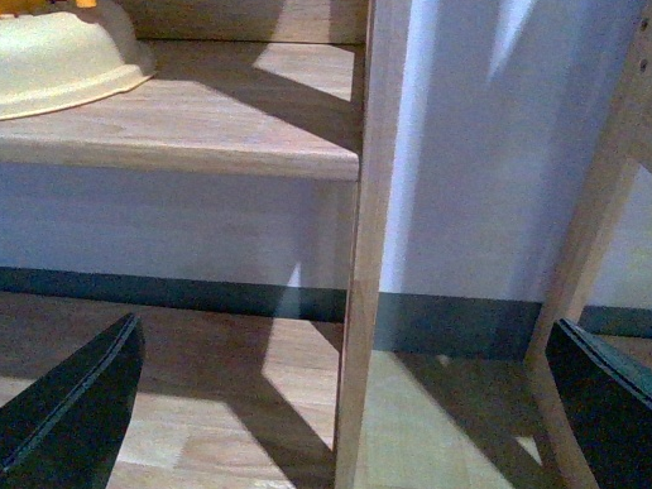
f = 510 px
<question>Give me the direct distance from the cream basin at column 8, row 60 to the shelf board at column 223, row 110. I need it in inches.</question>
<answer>About 5.2 inches.</answer>
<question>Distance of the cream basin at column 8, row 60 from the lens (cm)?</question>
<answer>About 29.0 centimeters.</answer>
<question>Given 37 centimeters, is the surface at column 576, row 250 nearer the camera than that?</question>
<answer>No.</answer>
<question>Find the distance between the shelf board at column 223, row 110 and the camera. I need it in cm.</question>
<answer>About 33.1 centimeters.</answer>
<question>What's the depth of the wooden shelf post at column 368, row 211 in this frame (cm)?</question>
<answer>About 28.9 centimeters.</answer>
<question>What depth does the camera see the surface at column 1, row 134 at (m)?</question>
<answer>About 0.284 meters.</answer>
